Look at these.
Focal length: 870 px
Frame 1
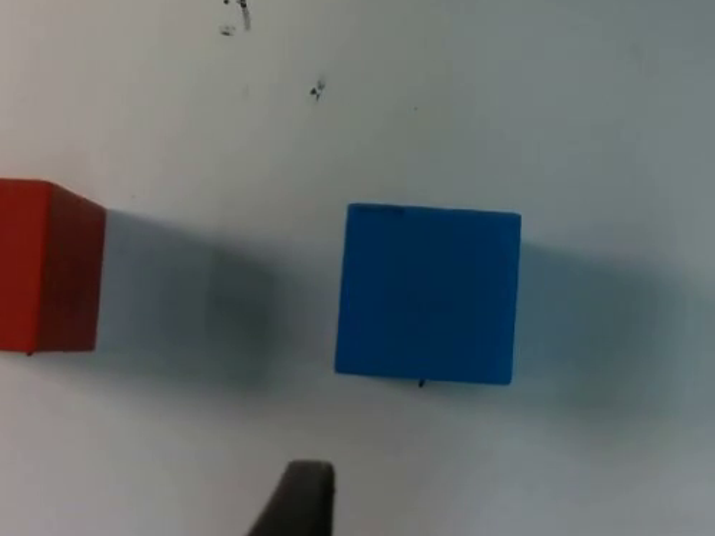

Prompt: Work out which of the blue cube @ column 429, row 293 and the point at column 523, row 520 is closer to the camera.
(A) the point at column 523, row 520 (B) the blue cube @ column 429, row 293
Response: B

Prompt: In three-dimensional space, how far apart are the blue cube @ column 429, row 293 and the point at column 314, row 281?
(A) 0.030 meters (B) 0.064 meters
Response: B

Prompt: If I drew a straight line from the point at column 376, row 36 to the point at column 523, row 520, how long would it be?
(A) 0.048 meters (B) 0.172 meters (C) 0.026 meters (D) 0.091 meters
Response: B

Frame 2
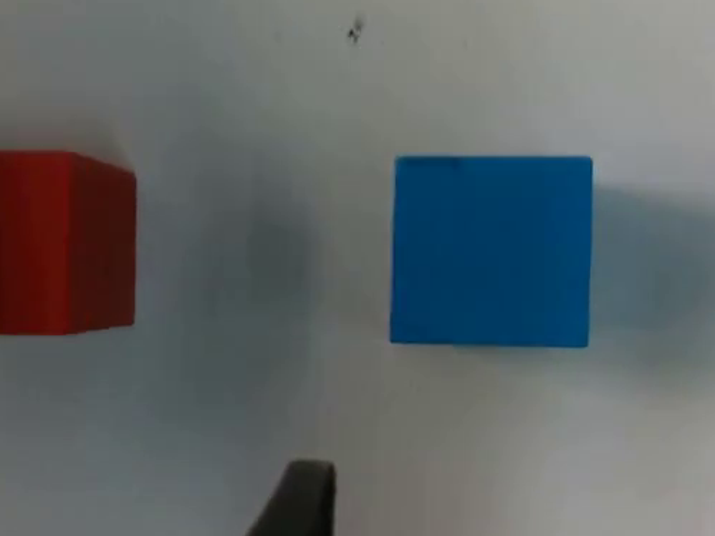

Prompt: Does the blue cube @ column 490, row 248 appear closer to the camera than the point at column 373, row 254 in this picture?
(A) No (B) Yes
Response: B

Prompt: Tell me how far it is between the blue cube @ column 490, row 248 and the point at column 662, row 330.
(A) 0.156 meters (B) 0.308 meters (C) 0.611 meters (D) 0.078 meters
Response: D

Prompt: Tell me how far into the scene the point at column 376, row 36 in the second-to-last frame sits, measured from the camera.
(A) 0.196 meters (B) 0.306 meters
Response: B

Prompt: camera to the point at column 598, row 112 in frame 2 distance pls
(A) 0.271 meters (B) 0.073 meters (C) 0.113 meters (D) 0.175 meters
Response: A

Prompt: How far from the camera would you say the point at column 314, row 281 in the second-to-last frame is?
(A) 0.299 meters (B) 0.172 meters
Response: A

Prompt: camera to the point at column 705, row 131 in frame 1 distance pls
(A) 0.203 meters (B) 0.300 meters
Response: B

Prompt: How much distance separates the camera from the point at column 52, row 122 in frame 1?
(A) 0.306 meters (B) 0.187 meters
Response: A

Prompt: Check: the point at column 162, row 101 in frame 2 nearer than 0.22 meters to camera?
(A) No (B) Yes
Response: A

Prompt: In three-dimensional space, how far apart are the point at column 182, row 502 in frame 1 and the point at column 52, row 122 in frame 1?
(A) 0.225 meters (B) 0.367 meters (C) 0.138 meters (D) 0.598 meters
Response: C

